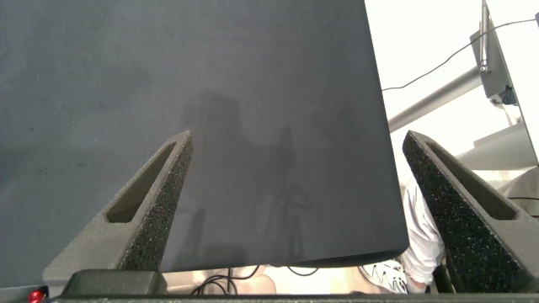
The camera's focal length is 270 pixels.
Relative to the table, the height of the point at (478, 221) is 237 millimetres.
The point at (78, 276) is 228 millimetres above the table.
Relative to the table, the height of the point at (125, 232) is 218 millimetres.
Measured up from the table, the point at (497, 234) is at 243 millimetres.
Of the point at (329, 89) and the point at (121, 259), the point at (329, 89) is lower.
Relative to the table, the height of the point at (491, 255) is 240 millimetres.
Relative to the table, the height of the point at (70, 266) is 223 millimetres.
